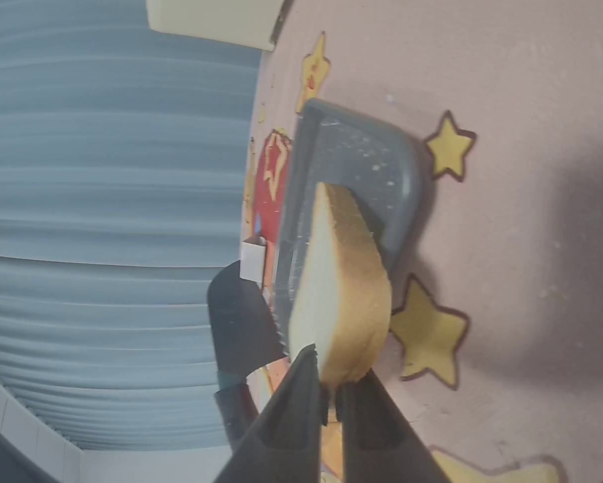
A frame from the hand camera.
which one closer to camera, point [350, 97] or point [154, 93]? point [350, 97]
which one closer to camera, point [452, 398] or point [247, 55]? point [452, 398]
which one closer to camera, point [220, 305] or point [250, 72]? point [220, 305]
What depth does the camera see point [455, 180] at? Answer in millimeters. A rough figure will do. Leave out the unit. 60
So how far is point [455, 180] from point [452, 398]? Answer in millimeters. A rough figure will do. Leave out the unit. 63
